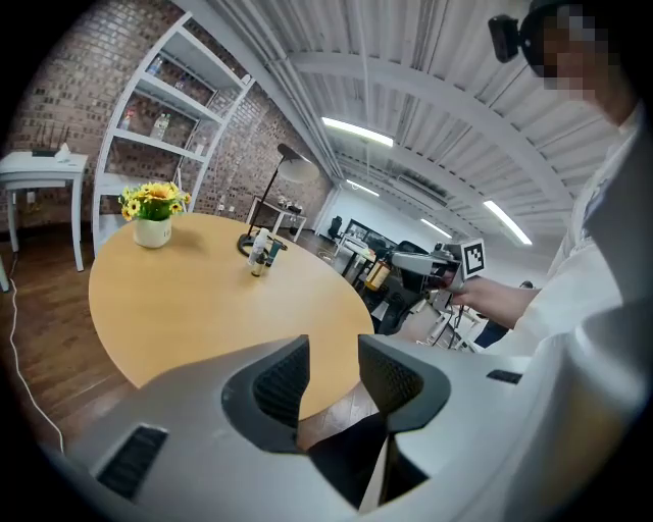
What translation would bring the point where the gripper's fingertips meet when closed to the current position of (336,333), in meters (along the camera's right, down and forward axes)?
(0.011, 0.175, 0.314)

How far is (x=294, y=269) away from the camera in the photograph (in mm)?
685

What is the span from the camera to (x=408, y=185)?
356.1cm

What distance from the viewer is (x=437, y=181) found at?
256.8 centimetres

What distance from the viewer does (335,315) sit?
513 millimetres

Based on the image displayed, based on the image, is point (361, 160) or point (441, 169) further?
point (361, 160)

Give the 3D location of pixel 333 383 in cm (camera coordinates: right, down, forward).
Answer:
(0.7, 26.6, 26.6)

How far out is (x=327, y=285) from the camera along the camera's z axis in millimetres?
701

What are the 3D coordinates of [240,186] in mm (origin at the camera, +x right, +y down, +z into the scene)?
(-1653, -1310, 2460)

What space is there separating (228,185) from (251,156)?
67.4 cm

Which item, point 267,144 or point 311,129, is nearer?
point 267,144

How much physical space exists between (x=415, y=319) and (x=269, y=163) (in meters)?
4.671

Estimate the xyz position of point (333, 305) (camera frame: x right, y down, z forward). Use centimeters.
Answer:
(1.3, 18.6, 57.0)

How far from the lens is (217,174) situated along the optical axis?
1.920 meters

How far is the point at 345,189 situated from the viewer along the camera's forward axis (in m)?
5.243

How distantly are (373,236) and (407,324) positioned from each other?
125.94 inches

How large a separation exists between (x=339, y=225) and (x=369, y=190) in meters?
1.651

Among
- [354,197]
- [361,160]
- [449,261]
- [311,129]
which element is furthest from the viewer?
[354,197]

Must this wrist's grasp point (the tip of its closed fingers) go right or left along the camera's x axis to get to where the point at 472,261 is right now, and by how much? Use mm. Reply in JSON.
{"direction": "right", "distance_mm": 260}

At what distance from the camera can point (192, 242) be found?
0.437 meters

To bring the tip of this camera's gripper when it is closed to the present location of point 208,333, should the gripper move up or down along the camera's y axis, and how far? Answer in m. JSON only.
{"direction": "down", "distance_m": 0.094}

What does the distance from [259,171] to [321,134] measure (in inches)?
65.36

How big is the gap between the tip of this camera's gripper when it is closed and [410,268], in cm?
20.8

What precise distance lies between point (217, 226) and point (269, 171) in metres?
2.913

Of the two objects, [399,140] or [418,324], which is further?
[418,324]

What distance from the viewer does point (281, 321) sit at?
36.6cm

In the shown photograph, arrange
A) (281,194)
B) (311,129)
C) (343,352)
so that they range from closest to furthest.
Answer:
1. (343,352)
2. (311,129)
3. (281,194)
